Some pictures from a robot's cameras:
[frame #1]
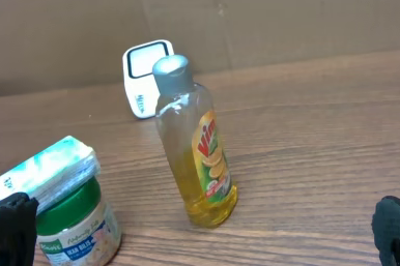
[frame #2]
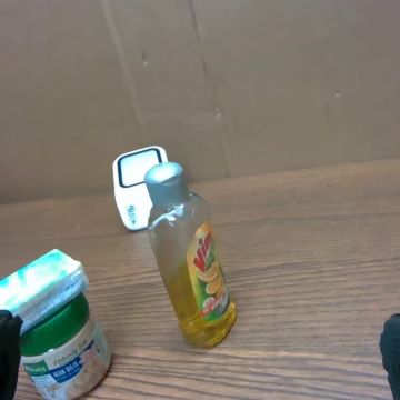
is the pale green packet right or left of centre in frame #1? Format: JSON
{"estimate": "left"}
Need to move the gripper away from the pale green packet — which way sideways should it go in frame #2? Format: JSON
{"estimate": "right"}
